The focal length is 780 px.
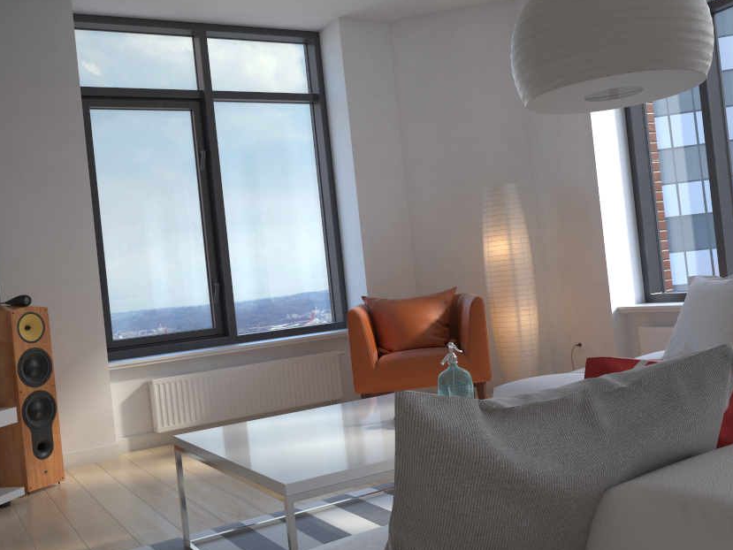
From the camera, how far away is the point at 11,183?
4823mm

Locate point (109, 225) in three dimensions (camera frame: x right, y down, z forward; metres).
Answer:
(-1.82, -0.35, 5.55)

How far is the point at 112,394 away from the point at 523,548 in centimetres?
474

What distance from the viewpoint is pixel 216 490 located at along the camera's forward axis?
155 inches

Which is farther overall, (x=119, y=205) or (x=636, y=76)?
(x=119, y=205)

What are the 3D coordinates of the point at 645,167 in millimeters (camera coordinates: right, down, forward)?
(1984, -765, 5565)

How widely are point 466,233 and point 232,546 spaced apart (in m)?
3.64

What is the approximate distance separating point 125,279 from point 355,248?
1725mm

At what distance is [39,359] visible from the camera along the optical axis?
14.4 ft

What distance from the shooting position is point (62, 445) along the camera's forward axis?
4.88m

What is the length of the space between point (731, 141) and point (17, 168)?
177 inches

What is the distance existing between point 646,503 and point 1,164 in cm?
481

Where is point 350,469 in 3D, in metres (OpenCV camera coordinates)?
(-0.04, 0.55, 2.21)

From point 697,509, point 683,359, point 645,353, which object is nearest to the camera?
point 697,509

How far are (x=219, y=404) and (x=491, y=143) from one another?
2.82 metres

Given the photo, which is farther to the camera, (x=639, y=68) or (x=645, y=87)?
(x=645, y=87)

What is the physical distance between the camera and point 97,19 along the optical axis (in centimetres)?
547

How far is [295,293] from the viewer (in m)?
6.22

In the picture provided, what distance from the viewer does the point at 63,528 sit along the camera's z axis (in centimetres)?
355

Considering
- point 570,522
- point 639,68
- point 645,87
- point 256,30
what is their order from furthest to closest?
1. point 256,30
2. point 645,87
3. point 639,68
4. point 570,522

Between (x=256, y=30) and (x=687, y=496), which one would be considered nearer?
(x=687, y=496)

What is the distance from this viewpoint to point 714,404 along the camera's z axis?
38.1 inches

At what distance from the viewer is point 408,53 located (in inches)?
244
